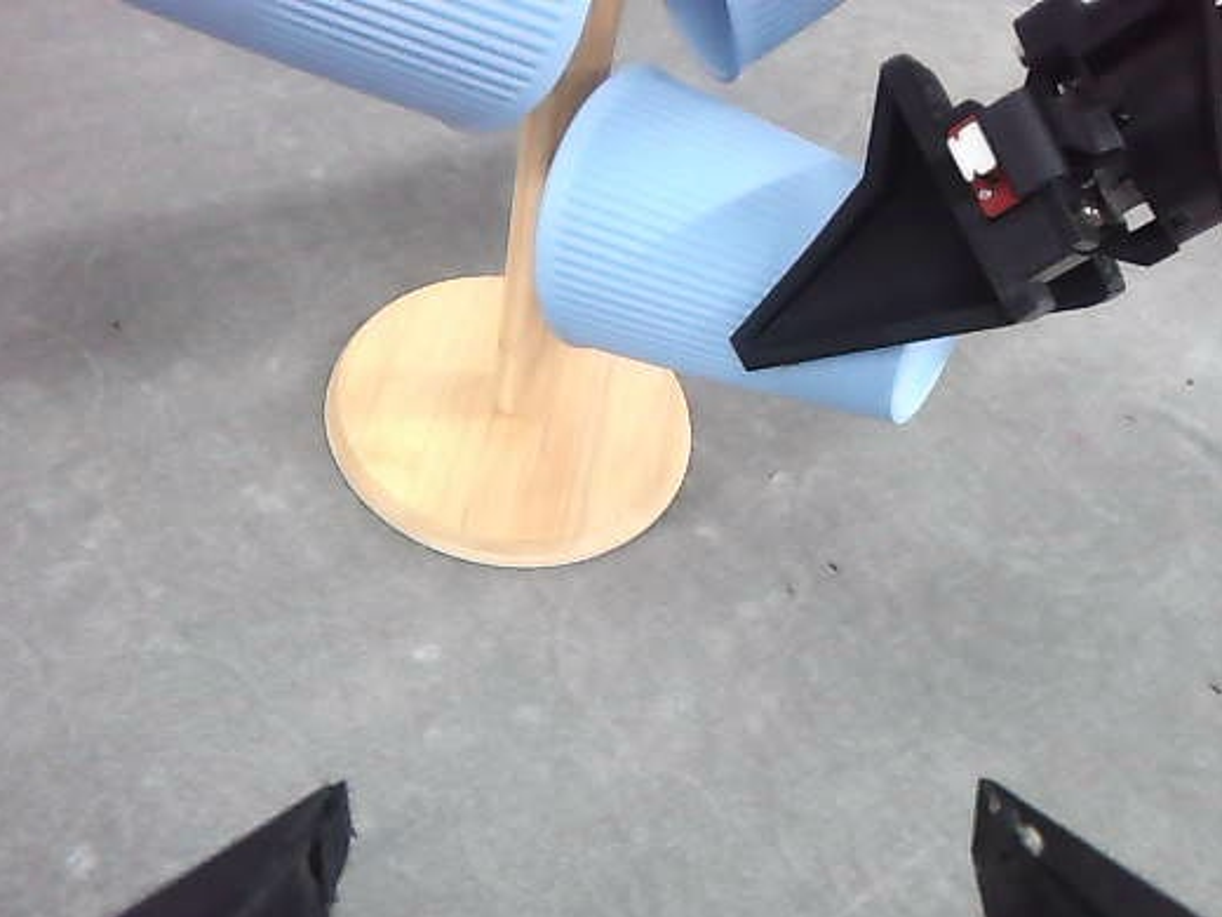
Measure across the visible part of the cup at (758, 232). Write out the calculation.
Physical span ≈ 6.9 cm
Edges: (719, 376), (786, 131)
Apparent span = √((786 − 719)² + (376 − 131)²) = 254 px
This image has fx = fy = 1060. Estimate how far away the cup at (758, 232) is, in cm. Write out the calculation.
Distance from the camera = focal length × physical span / apparent span = 1060 × 6.9 / 254 = 28.8 cm
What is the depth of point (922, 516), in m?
0.478
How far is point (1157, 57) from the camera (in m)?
0.232
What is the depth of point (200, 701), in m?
0.368
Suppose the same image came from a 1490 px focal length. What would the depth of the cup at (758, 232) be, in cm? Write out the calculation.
Distance from the camera = focal length × physical span / apparent span = 1490 × 6.9 / 254 = 40.5 cm
